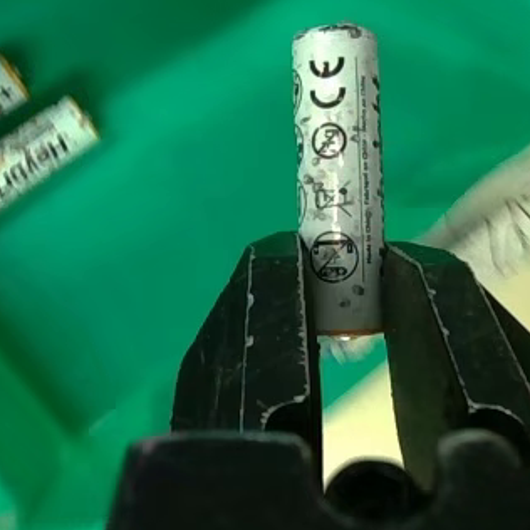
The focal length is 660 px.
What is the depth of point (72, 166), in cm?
19.6
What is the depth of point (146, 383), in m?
0.194
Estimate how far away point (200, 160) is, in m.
0.204
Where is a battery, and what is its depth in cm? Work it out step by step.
Location: (334, 56)
Opposite edges: (334, 26), (345, 336)
Span in the image = sqrt((345 - 334)**2 + (336 - 26)**2) = 310 px
Actual span ~ 4.8 cm
Distance = focal length * actual span / span in the image = 660 * 4.8 / 310 = 10.2 cm
